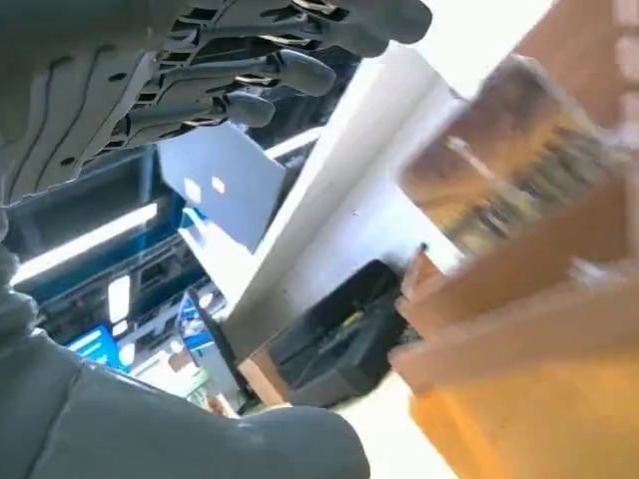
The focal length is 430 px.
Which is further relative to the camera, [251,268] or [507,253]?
[251,268]

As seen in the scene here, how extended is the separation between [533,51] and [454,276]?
0.401 feet

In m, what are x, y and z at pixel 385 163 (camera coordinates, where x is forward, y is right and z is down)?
(0.652, 0.100, -0.115)

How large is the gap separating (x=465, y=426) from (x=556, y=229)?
74 millimetres

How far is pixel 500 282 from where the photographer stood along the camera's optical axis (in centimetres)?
12.9

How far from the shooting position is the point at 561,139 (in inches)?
3.94

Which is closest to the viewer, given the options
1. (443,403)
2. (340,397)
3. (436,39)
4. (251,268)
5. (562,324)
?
(562,324)

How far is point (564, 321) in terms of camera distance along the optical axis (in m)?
0.095

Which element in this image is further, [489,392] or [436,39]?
[436,39]

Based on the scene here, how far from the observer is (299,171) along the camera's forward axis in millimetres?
556

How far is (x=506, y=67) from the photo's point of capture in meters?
0.100

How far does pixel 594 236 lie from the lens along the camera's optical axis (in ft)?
0.338

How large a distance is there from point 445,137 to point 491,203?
2.3 centimetres

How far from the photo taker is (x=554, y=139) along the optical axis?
10.1 cm

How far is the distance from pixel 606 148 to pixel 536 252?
0.032 m

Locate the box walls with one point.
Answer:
(585,289)

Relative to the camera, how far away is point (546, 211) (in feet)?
0.362

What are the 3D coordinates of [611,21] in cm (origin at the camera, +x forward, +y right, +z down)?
(16.7, 11.5, -8.6)
